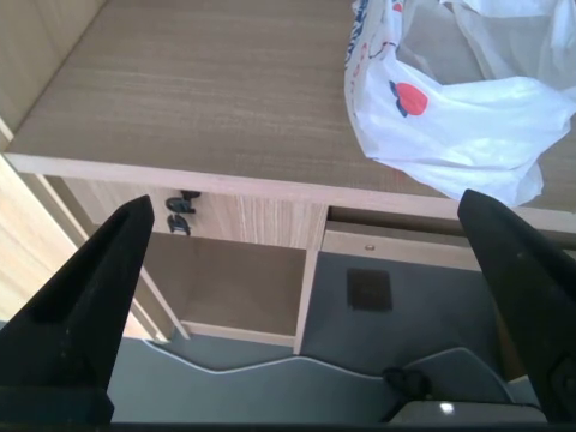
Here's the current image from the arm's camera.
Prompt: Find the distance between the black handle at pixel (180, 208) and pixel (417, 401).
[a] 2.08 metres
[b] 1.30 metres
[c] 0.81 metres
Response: c

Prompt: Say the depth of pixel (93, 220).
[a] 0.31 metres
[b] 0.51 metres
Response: b

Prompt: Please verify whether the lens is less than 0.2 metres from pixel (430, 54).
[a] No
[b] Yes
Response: a

